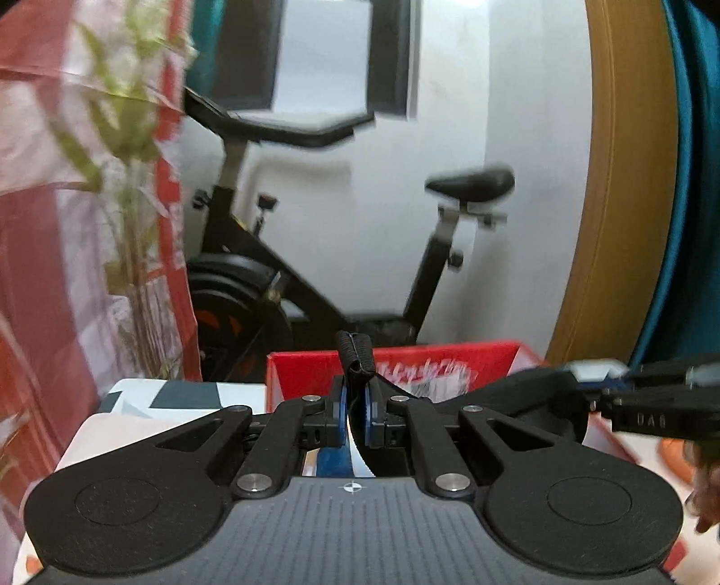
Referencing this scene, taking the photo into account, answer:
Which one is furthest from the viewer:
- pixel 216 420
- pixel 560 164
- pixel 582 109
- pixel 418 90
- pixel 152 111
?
pixel 418 90

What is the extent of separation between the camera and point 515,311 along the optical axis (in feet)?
3.00

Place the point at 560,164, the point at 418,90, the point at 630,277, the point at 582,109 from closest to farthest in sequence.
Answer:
the point at 582,109
the point at 630,277
the point at 560,164
the point at 418,90

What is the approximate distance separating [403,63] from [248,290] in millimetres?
984

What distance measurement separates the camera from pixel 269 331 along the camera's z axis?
893 millimetres

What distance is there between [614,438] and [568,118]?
73.2cm

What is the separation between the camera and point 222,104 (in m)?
1.02

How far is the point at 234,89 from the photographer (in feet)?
3.30

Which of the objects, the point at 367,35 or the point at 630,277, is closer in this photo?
the point at 630,277

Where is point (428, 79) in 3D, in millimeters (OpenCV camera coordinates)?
(246, -746, 927)

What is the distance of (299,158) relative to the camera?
3.295 ft

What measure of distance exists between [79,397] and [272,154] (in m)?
0.90

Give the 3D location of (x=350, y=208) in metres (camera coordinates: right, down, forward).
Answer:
(-0.013, -0.310, 1.079)

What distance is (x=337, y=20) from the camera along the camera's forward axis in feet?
3.04

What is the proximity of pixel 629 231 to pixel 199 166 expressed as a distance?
3.990ft

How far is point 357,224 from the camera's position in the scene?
110.0 centimetres

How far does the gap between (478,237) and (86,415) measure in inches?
47.96

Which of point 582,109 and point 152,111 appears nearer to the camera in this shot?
point 152,111

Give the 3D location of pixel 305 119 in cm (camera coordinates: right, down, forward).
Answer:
(-16.1, -60.2, 98.6)

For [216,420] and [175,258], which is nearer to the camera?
[216,420]

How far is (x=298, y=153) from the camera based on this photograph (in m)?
1.00

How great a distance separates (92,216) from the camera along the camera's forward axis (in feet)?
1.15
